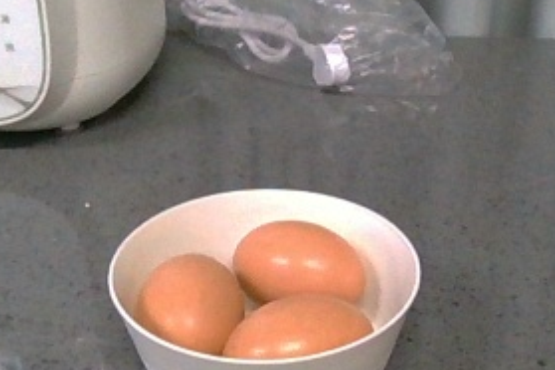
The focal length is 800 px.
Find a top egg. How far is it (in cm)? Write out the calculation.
Pixel: (289, 257)
Endpoints: (233, 260), (360, 263)
Apparent span = sqrt((360 - 233)^2 + (263 - 260)^2) = 127 px
True span ≈ 5.4 cm
Depth = focal length * true span / apparent span = 800 * 5.4 / 127 = 34.0 cm
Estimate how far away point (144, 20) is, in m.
0.545
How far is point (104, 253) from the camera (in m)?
0.403
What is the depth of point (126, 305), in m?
0.297
